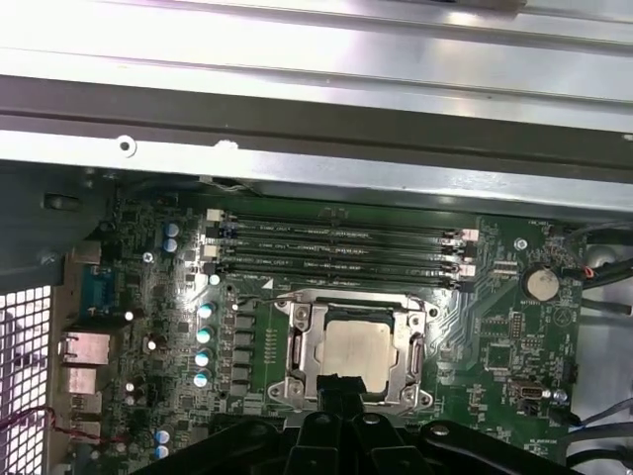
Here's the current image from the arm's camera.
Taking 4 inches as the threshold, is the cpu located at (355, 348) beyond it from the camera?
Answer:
Yes.
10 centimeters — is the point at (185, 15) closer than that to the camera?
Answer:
No.
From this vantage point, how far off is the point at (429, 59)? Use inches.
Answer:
10.5 inches or so.
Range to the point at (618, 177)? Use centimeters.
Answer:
Close to 9.5 centimeters.
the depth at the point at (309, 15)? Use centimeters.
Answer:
Depth: 25.8 centimeters.
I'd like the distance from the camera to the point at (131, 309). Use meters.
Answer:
That's 0.239 meters.
